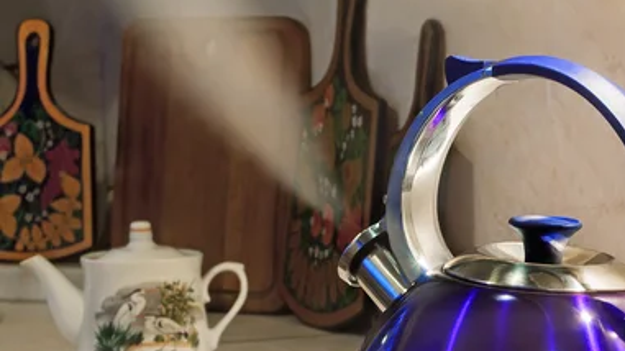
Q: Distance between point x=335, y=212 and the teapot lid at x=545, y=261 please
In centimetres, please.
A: 89 cm.
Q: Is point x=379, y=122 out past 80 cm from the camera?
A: Yes.
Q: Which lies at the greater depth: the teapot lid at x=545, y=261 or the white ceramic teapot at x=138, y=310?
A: The white ceramic teapot.
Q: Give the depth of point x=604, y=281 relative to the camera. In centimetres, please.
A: 107 cm.
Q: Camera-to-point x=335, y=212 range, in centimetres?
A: 195 cm.
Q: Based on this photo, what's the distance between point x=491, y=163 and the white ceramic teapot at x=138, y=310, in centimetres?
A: 33 cm.
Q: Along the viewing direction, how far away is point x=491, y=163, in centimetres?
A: 178 cm.
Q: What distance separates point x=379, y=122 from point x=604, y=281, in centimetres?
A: 87 cm.
